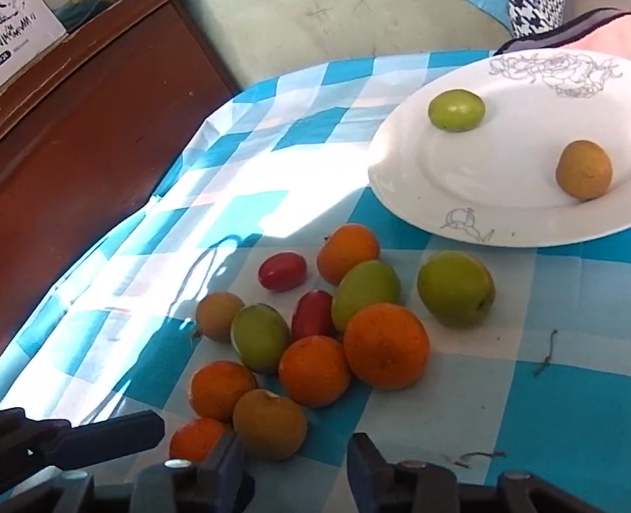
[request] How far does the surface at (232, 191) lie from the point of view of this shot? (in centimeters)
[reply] The depth is 37.0 cm.
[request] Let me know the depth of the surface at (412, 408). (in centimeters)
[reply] I'd estimate 17.6 cm.
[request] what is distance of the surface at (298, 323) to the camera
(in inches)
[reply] The surface at (298, 323) sits about 8.4 in away.
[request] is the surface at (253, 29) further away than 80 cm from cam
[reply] no
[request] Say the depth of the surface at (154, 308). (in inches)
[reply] It's roughly 12.0 in from the lens.
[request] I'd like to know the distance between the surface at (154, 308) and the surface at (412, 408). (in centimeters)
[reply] Straight line: 19.6 cm.
